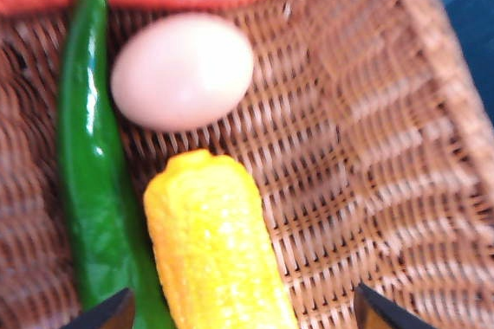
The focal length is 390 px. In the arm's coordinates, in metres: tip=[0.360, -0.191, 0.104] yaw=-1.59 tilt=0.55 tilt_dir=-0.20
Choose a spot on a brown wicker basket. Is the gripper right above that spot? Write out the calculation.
Brown wicker basket: pixel (378, 209)
Spot straight below the gripper: (242, 293)
Gap right in the image: about 0.073 m
Gap up in the image: about 0.039 m
Image right, in the arm's axes = (cos(yaw), sin(yaw)) = (cos(-1.59), sin(-1.59)) = (-0.019, -1.000)
Image up, in the arm's axes = (-sin(yaw), cos(yaw)) = (1.000, -0.019)
Move = gap right * image right + gap up * image up = 0.073 * (-0.019, -1.000) + 0.039 * (1.000, -0.019) = (0.038, -0.074) m
New position = tip + move = (0.360, -0.191) + (0.038, -0.074) = (0.398, -0.265) m
Distance to move = sqrt(0.038^2 + (-0.074)^2) = 0.083 m
Lined up (within 0.02 m)? 0.083 >= 0.02, so no
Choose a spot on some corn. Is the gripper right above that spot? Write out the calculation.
Corn: pixel (222, 297)
Spot straight below the gripper: (242, 293)
Gap right in the image: about -0.007 m
Gap up in the image: about -0.001 m
Image right, in the arm's axes = (cos(yaw), sin(yaw)) = (cos(-1.59), sin(-1.59)) = (-0.019, -1.000)
Image up, in the arm's axes = (-sin(yaw), cos(yaw)) = (1.000, -0.019)
Move = gap right * image right + gap up * image up = -0.007 * (-0.019, -1.000) + (-0.001) * (1.000, -0.019) = (-0.001, 0.007) m
New position = tip + move = (0.360, -0.191) + (-0.001, 0.007) = (0.359, -0.184) m
Distance to move = sqrt((-0.001)^2 + 0.007^2) = 0.007 m
Lined up (within 0.02 m)? 0.007 < 0.02, so yes
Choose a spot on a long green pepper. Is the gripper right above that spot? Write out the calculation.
Long green pepper: pixel (92, 193)
Spot straight below the gripper: (242, 293)
Gap right in the image: about -0.058 m
Gap up in the image: about 0.039 m
Image right, in the arm's axes = (cos(yaw), sin(yaw)) = (cos(-1.59), sin(-1.59)) = (-0.019, -1.000)
Image up, in the arm's axes = (-sin(yaw), cos(yaw)) = (1.000, -0.019)
Move = gap right * image right + gap up * image up = -0.058 * (-0.019, -1.000) + 0.039 * (1.000, -0.019) = (0.040, 0.057) m
New position = tip + move = (0.360, -0.191) + (0.040, 0.057) = (0.400, -0.134) m
Distance to move = sqrt(0.040^2 + 0.057^2) = 0.070 m
Lined up (within 0.02 m)? 0.070 >= 0.02, so no
